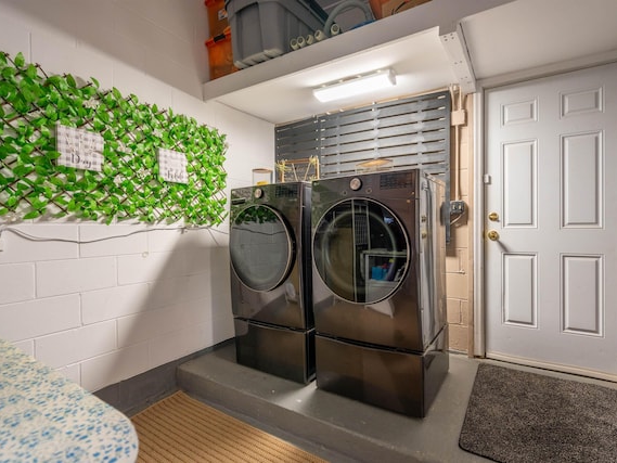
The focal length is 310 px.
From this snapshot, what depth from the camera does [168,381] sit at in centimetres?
222

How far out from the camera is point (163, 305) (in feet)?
7.26

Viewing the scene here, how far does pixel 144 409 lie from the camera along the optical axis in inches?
80.9

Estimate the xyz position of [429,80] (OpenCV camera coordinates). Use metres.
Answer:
(0.91, -1.12, 2.29)

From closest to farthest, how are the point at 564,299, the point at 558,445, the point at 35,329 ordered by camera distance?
the point at 558,445, the point at 35,329, the point at 564,299

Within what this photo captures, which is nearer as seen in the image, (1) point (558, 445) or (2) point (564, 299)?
(1) point (558, 445)

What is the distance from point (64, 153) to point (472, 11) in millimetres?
2223

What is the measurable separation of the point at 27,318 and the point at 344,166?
236 centimetres

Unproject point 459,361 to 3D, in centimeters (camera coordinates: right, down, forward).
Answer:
(110, 95, 224)

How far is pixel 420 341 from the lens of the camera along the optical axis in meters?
1.56

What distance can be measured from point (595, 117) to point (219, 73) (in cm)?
269

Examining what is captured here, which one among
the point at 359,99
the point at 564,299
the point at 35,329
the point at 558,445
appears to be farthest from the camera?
the point at 359,99

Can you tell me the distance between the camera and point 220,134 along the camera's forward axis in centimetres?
265

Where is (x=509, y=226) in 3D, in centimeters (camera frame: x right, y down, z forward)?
(148, -4, 223)

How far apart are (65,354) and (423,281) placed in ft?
6.42

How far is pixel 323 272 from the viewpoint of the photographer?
5.99 feet

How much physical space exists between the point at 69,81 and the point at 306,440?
90.9 inches

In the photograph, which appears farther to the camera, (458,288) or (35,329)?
(458,288)

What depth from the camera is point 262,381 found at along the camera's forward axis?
2.03 metres

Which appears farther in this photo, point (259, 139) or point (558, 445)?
point (259, 139)

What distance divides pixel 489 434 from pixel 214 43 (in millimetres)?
3124

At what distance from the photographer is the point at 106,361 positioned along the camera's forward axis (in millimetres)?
1912

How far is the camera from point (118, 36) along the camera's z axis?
201 cm
